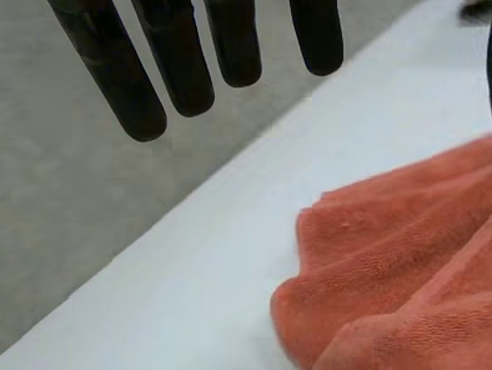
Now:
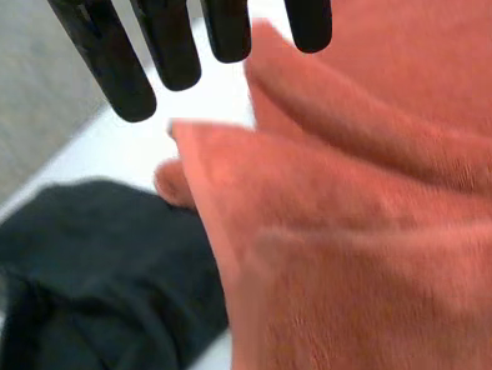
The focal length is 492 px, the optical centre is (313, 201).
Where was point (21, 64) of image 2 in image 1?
out of view
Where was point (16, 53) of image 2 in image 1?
out of view
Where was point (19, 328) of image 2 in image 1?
out of view
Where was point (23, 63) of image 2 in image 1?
out of view
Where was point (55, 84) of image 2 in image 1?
out of view
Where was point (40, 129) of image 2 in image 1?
out of view
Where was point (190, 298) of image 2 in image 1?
out of view
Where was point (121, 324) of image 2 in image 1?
out of view
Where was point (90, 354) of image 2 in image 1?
out of view
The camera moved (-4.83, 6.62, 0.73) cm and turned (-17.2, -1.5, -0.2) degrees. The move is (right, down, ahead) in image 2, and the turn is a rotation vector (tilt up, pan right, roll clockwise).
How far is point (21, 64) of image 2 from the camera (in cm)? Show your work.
In image 1: out of view, so can't triangulate
Depth ≈ 55.9 cm
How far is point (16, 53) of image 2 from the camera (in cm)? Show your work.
In image 1: out of view, so can't triangulate
Depth ≈ 55.1 cm
